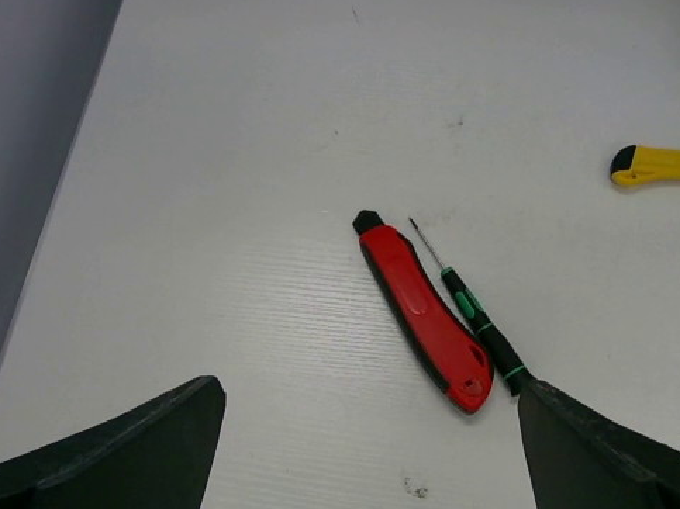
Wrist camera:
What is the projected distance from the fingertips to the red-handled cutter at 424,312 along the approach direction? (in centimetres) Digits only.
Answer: 14.7
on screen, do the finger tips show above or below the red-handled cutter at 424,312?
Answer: below
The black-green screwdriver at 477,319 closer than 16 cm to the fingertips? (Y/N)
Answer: N
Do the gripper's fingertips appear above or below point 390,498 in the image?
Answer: above
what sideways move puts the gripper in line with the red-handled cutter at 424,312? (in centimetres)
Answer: 2.7 right
